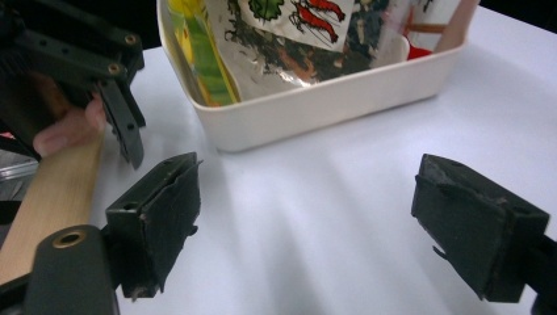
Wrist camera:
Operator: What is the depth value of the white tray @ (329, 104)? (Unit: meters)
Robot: 0.214 meters
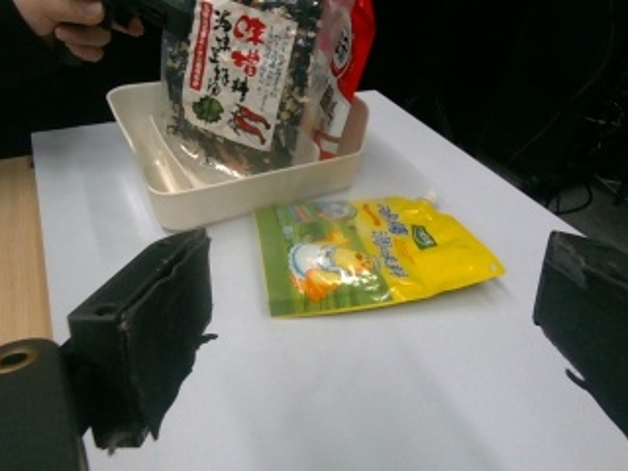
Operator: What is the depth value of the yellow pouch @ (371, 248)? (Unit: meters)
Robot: 0.379 meters
